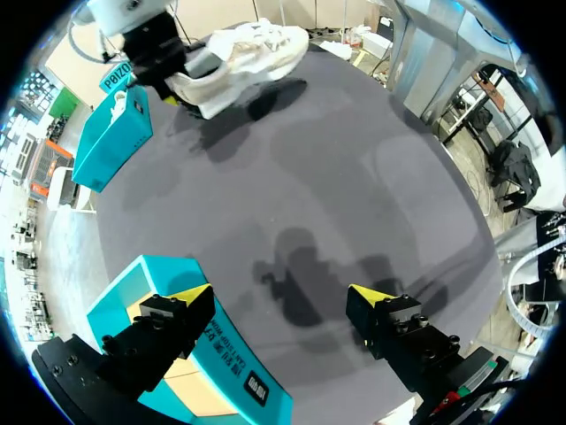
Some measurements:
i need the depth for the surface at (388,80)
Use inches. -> around 24.1 inches
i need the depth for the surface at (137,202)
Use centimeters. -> around 38.3 centimeters
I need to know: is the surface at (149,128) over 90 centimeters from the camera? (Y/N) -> N
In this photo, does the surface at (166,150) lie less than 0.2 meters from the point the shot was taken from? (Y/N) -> N
